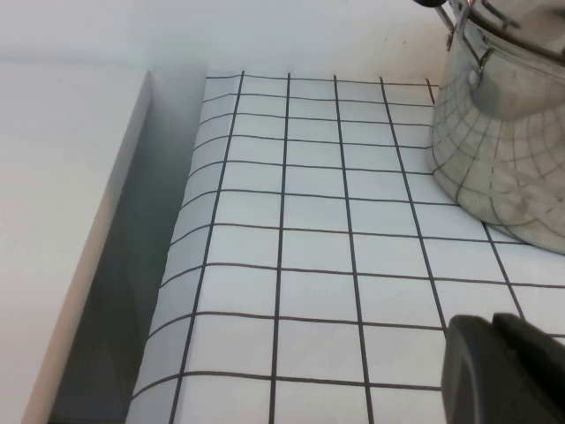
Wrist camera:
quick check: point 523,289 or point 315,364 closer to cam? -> point 315,364
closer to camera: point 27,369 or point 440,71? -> point 27,369
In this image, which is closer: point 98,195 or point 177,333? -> point 177,333
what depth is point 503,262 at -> 14.3 in
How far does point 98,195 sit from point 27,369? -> 6.3 in
